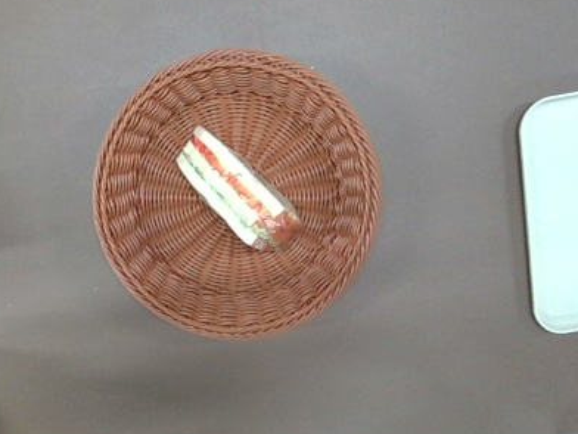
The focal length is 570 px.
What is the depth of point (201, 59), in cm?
55.3
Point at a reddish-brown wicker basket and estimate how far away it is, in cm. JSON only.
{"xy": [273, 109], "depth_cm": 60.4}
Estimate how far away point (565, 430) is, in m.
0.69
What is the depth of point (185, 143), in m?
0.61
